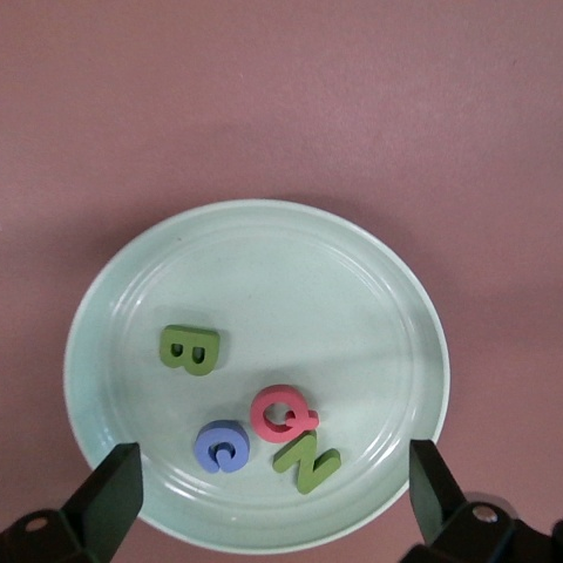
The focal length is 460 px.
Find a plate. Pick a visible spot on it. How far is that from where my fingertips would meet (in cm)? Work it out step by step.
Where the fingertips would meet: at (275, 448), depth ~ 16.4 cm
Plate: at (314, 307), depth ~ 24.7 cm
Forward = object depth - fingertip depth = 24.7 - 16.4 = 8.3 cm
Right of the fingertips ~ 1.6 cm
Down from the fingertips ~ -4.6 cm
Total distance = sqrt(forward**2 + right**2 + down**2) = sqrt(8.3**2 + 1.6**2 + (-4.6)**2) = 9.6 cm
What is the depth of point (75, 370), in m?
0.230
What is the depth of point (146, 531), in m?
0.280
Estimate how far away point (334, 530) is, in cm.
25.7
